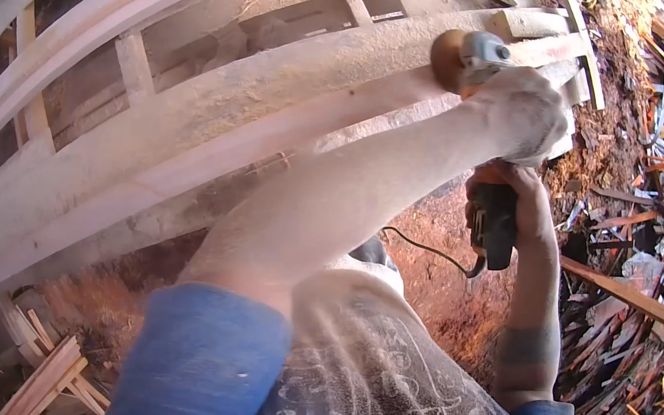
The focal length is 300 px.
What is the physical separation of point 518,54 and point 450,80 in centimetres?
16.2

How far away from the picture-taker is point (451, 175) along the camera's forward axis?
218mm

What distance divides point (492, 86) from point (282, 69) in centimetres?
29.2

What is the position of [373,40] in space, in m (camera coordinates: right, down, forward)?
(0.069, -0.258, 0.412)

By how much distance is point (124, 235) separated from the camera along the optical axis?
0.405 meters

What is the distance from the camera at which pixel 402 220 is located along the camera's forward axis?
1405mm

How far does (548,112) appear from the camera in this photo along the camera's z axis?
0.718ft

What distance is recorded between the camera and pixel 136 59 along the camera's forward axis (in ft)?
1.318

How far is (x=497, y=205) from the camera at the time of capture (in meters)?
0.296

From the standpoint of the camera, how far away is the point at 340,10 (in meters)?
0.653

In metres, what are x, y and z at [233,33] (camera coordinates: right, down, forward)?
(-0.266, -0.482, 0.699)

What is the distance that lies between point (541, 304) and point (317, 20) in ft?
2.538

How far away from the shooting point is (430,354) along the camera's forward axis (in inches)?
10.20

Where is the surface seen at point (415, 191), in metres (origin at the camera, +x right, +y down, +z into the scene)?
(0.061, -0.011, 0.213)

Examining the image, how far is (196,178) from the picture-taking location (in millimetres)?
306
